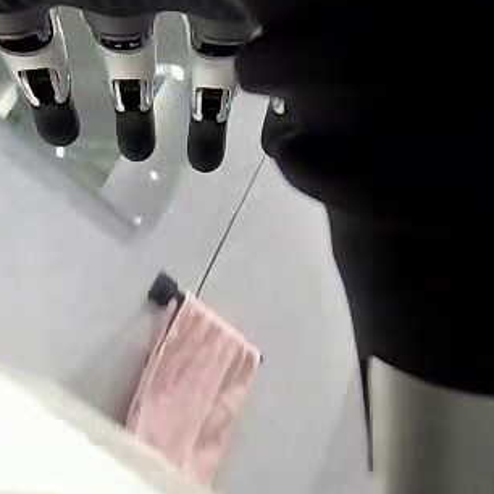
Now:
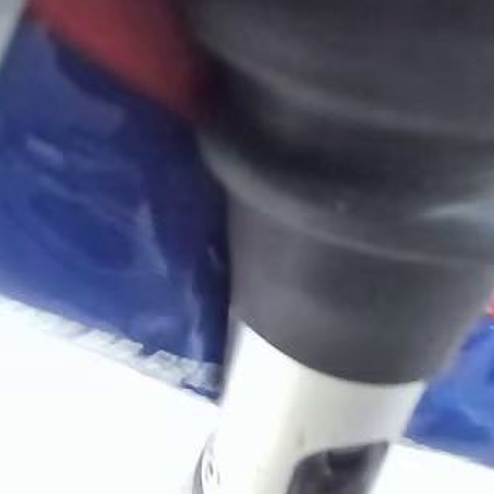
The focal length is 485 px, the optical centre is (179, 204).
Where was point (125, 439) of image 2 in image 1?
[67, 276]
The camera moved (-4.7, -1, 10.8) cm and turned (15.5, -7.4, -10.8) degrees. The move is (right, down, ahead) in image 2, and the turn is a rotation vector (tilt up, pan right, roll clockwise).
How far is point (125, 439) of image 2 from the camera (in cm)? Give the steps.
Same point in image 1: (67, 276)
Lens distortion: small
Corrected for the turn = (67, 276) rotated by (-15.5, 7.4, 10.8) degrees = (101, 397)
Shift in y = 397 − 439 = -42 px
Pixels from centre = 397 − 204 = 193 px
Depth = (focal length × move down − pixels from centre × move ahead) / shift = (485 × (-1) − 193 × 10.8) / (-42) = (-485 − 2084.4) / (-42) = -2569.4 / (-42) = 61.2 cm
